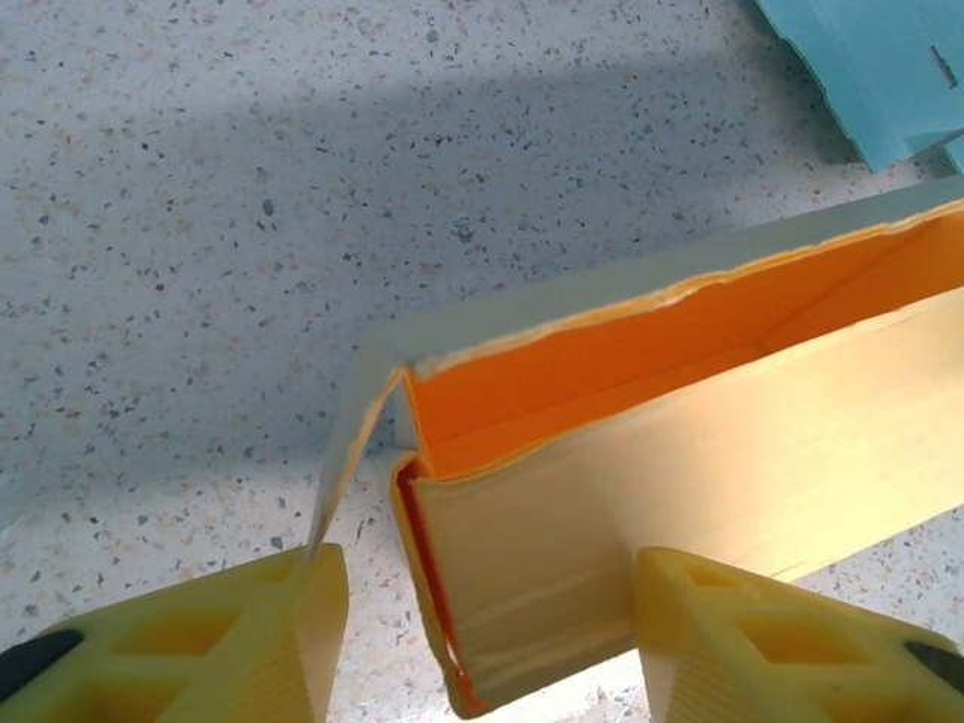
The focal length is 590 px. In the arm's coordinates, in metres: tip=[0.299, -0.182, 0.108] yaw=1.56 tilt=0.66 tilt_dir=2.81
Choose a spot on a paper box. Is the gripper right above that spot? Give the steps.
Paper box: pixel (741, 398)
Where the gripper would land: (489, 576)
Offset right in the image ~ 0.043 m
Offset up in the image ~ 0.029 m
Image right, in the arm's axes = (cos(yaw), sin(yaw)) = (cos(1.56), sin(1.56)) = (0.011, 1.000)
Image up, in the arm's axes = (-sin(yaw), cos(yaw)) = (-1.000, 0.011)
Move = offset right * image right + offset up * image up = 0.043 * (0.011, 1.000) + 0.029 * (-1.000, 0.011) = (-0.029, 0.043) m
Goal = tip + move = (0.299, -0.182) + (-0.029, 0.043) = (0.270, -0.139) m
Distance to move = sqrt((-0.029)**2 + 0.043**2) = 0.052 m
Lined up (within 0.02 m)? 0.052 >= 0.02, so no
